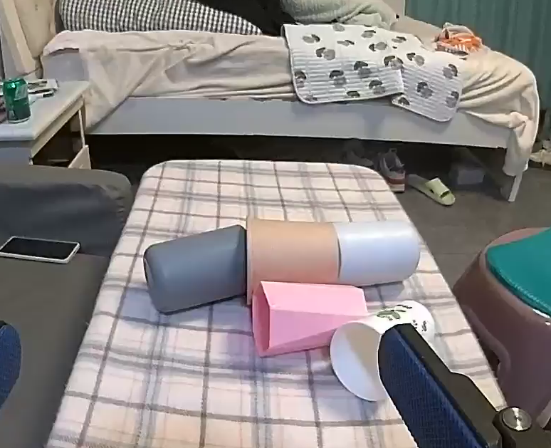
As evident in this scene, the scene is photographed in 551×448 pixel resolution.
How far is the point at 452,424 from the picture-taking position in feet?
0.255

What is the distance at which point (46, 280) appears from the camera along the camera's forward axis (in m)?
0.714

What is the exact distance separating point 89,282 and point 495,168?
1853 millimetres

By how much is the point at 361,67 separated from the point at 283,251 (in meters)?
1.225

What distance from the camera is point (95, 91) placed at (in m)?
1.382

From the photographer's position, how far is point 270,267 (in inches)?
15.85

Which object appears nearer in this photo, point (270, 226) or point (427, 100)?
point (270, 226)

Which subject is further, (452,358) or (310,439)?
(452,358)

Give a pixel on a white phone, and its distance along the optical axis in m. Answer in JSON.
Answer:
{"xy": [37, 248], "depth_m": 0.775}

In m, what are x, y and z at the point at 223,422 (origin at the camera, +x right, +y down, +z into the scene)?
(-0.037, 0.159, 0.325)

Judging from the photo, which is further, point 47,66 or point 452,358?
point 47,66

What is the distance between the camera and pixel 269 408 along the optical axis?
1.119 ft

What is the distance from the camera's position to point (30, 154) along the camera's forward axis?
0.948 metres

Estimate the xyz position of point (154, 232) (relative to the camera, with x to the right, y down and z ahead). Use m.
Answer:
(-0.152, 0.011, 0.541)

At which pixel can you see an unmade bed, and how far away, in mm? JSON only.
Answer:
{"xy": [249, 56], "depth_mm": 1429}

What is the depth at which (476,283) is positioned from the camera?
62.9 centimetres

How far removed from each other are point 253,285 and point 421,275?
22.4cm

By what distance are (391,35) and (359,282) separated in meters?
1.407

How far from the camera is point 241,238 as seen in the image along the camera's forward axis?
1.398 feet
